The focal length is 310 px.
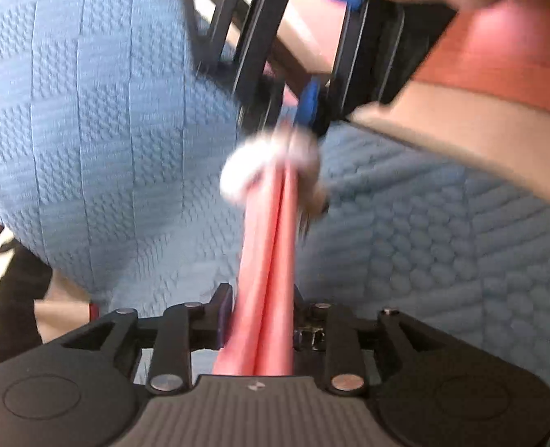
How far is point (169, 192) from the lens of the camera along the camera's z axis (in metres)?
0.260

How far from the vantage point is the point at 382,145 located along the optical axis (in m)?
0.262

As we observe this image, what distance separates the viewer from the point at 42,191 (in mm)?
214

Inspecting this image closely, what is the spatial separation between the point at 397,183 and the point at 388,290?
0.307ft

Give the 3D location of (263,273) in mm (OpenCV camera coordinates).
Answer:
(-4, 19, 115)

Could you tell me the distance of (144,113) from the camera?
0.227 metres

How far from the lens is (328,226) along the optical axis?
255mm

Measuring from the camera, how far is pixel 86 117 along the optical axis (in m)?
0.209

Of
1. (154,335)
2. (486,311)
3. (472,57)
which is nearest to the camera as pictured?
(154,335)

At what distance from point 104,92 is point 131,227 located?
0.124m

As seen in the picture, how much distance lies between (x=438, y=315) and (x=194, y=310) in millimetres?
144

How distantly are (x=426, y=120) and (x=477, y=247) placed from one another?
0.162 m

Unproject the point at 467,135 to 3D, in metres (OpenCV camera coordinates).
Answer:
(0.182, -0.079, 0.235)

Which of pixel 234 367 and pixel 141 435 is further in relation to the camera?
pixel 234 367

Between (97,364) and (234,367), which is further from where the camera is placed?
(234,367)

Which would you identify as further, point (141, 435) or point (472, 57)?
point (472, 57)

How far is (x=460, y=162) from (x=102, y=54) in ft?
1.034

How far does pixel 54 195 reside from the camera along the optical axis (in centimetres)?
22.0

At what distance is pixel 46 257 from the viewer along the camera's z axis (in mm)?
233

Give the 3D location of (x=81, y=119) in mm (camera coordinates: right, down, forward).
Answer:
(-162, -88, 209)

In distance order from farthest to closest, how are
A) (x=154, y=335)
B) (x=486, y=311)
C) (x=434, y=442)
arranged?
(x=486, y=311) > (x=154, y=335) > (x=434, y=442)

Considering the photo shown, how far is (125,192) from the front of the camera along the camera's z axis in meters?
0.243

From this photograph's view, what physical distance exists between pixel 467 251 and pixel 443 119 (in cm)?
15.8
